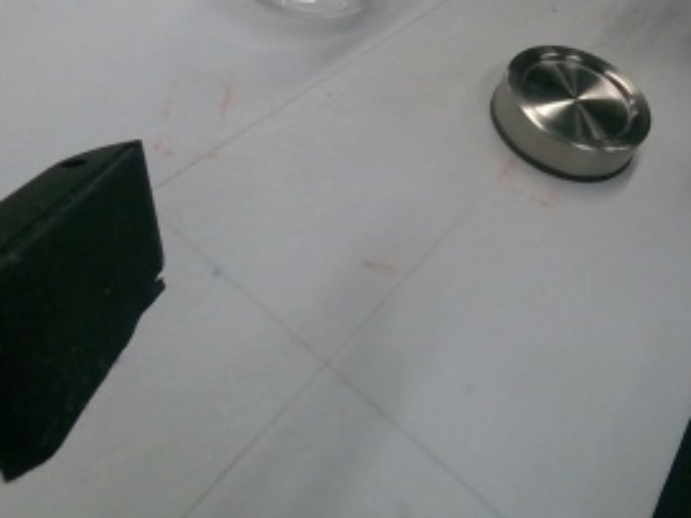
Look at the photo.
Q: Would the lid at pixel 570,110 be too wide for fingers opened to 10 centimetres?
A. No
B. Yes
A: A. No
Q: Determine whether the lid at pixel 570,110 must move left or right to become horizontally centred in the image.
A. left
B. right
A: A. left
